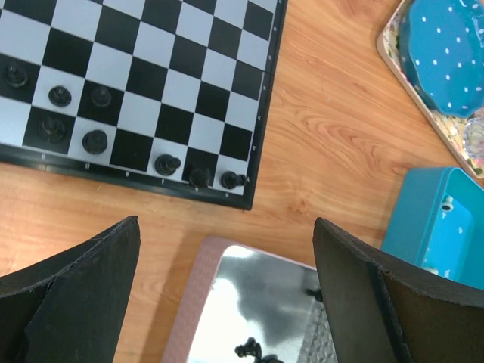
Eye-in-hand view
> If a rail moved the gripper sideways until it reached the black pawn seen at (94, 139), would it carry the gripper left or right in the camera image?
left
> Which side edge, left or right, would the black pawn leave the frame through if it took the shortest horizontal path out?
left
